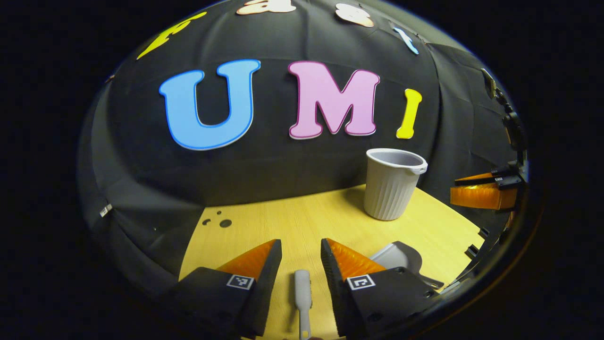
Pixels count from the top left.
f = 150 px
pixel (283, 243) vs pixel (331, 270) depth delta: 13.9 in.
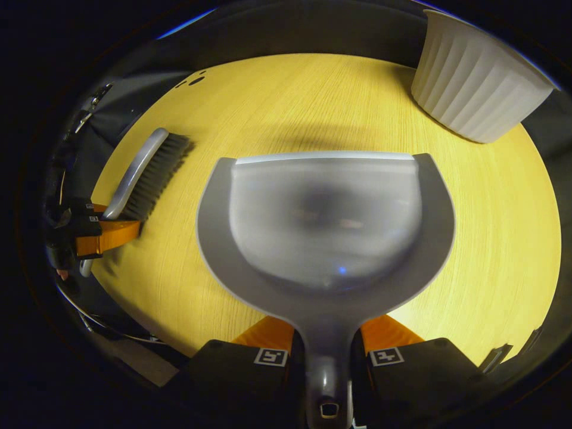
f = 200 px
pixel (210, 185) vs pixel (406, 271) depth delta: 1.8 in.
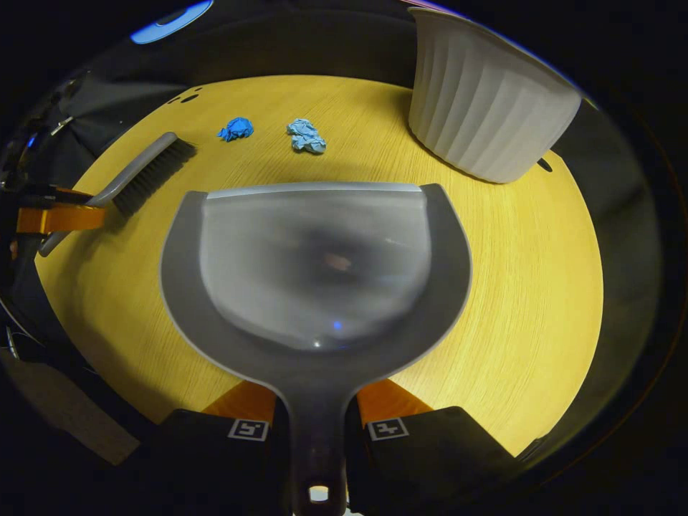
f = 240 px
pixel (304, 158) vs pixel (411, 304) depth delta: 3.6 in.
